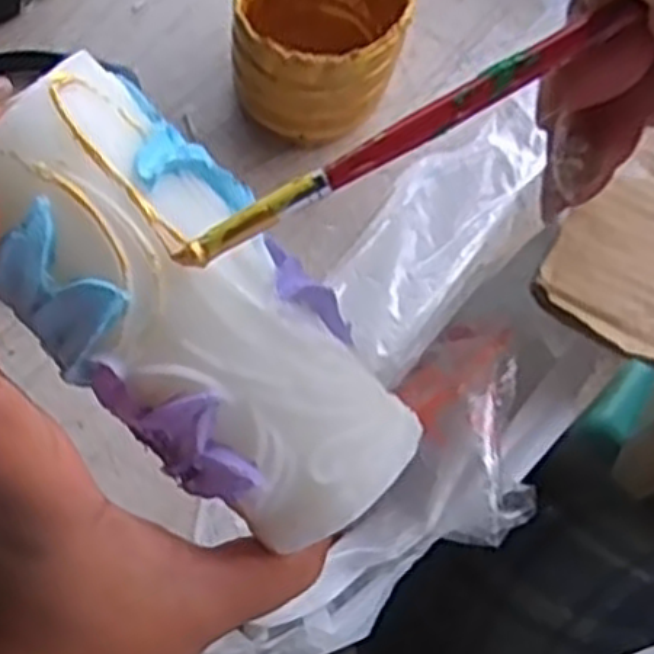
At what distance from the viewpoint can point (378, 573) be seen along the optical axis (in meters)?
0.451

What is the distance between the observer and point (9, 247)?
188 millimetres

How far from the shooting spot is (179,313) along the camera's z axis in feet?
0.643

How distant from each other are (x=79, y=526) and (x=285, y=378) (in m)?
0.054

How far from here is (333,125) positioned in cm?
35.3

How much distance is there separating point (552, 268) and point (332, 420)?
29.6 centimetres

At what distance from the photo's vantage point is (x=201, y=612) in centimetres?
21.1

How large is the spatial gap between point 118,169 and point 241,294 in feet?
0.116

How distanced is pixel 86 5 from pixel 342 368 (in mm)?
228

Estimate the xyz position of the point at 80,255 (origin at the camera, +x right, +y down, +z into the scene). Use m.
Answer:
(-0.050, -0.014, 0.190)

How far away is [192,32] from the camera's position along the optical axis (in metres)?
0.378

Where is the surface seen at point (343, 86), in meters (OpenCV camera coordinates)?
(0.003, -0.075, 0.332)

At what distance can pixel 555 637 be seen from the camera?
465mm

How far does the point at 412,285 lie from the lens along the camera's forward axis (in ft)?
1.163

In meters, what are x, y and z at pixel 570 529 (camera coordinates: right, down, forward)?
(0.123, 0.106, 0.500)

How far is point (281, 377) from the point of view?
8.04 inches
